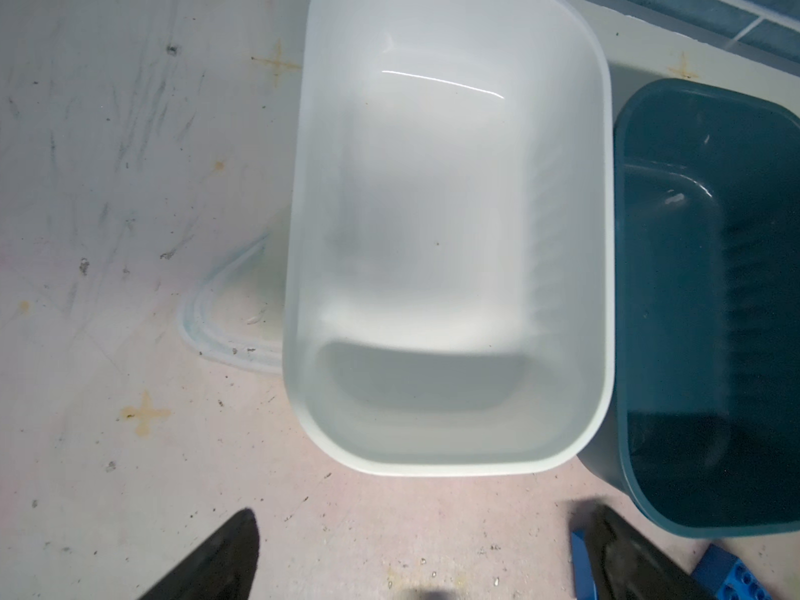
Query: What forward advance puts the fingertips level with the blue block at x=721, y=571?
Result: 7.7 centimetres
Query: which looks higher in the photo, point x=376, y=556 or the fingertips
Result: the fingertips
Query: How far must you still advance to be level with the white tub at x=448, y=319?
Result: 14.3 centimetres
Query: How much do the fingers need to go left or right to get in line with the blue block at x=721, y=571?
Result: right 21.8 centimetres
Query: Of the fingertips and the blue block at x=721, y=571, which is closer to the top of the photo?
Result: the fingertips
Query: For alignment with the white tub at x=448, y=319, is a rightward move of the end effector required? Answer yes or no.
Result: yes
